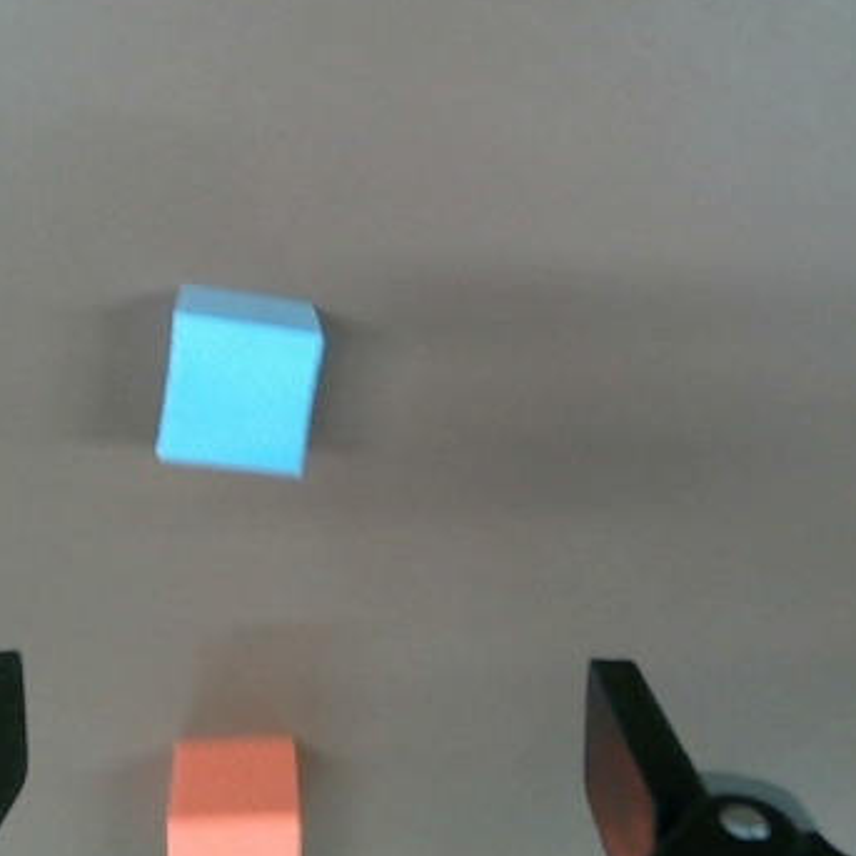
How far forward until the jaws are level with the orange block, in cm? Just the number.
28.0

What vertical correction in the tool frame aligns the tool tip with the orange block, in cm? Just the number. Count down as positive.
19.4

How far does the orange block sit to either side of the jaws, in cm? Just the number. Use signs: + is right.
-5.5

